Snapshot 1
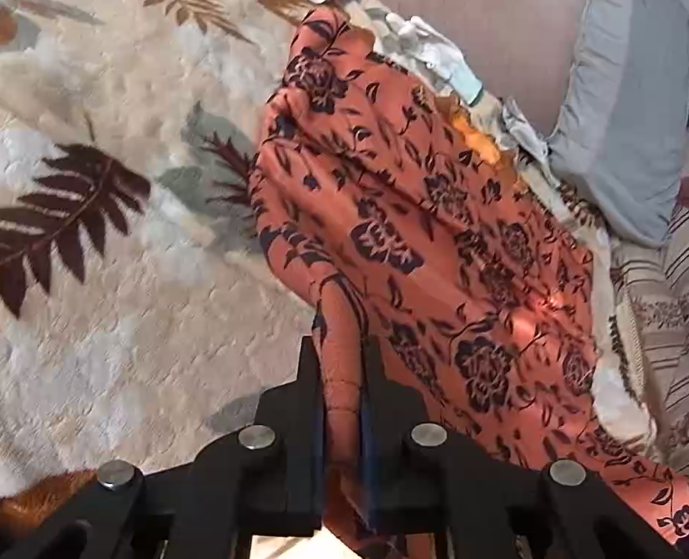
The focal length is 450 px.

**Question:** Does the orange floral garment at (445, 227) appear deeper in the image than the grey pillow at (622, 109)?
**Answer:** No

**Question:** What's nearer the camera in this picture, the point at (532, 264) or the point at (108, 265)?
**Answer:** The point at (108, 265)

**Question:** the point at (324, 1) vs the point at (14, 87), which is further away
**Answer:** The point at (324, 1)

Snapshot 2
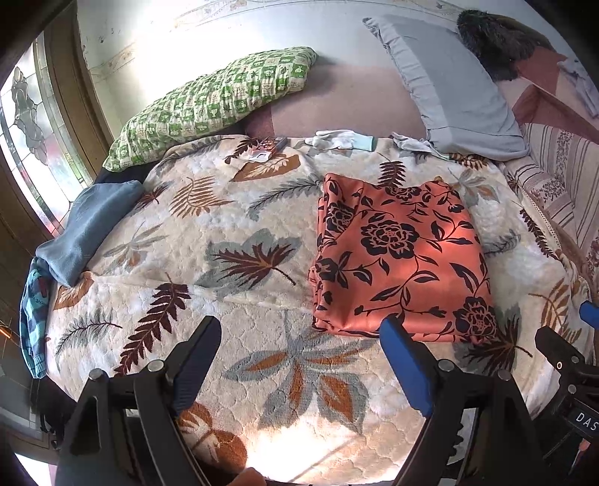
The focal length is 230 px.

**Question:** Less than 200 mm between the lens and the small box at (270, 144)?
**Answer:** No

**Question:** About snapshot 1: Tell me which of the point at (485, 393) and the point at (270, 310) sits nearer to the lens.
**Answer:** The point at (270, 310)

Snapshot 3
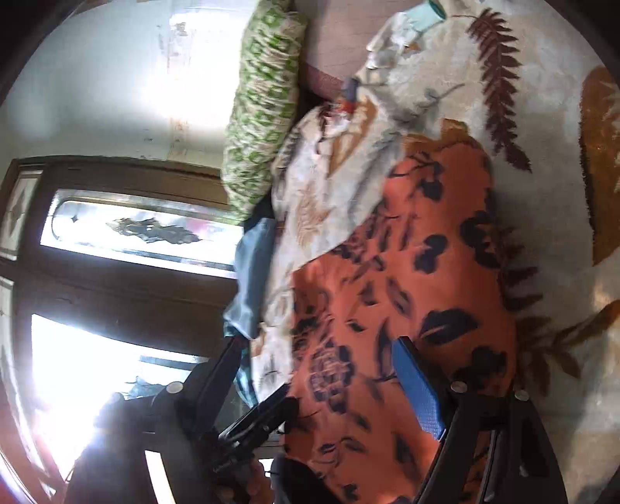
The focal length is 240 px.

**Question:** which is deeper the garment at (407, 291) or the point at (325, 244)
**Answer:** The point at (325, 244)

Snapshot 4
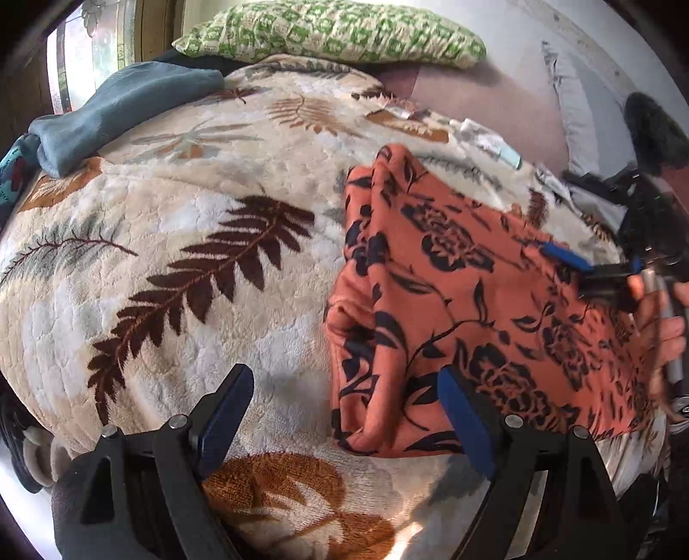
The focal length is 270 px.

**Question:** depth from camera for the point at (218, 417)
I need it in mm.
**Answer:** 74 mm

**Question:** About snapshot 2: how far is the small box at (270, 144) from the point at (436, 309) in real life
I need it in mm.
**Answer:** 540 mm

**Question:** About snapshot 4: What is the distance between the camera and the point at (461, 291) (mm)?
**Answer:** 159 mm

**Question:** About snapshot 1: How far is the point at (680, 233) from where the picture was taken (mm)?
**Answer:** 790 mm

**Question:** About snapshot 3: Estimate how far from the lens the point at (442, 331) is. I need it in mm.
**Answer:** 101 mm

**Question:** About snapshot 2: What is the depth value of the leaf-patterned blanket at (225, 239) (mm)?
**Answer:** 368 mm

